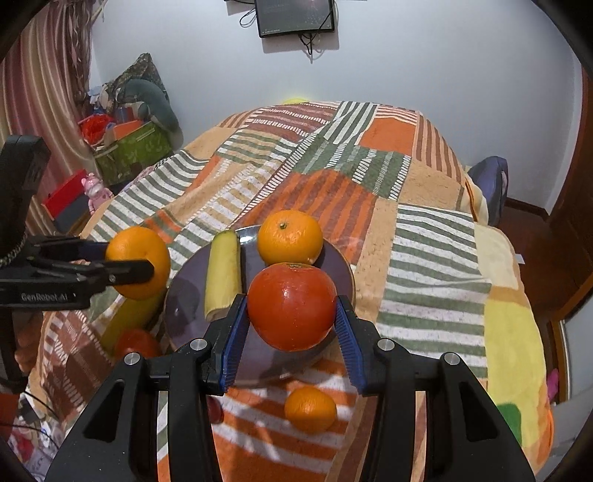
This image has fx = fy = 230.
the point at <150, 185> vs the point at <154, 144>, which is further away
It would be the point at <154, 144>.

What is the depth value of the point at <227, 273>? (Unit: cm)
Approximately 21.1 centimeters.

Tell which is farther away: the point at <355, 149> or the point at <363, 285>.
The point at <355, 149> is more distant.

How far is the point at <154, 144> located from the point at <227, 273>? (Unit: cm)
Roughly 155.4 centimeters.

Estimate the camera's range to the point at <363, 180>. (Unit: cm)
35.7 centimeters.

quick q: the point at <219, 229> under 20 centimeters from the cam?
no

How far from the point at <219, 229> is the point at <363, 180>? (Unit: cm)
Around 24.1 centimeters.

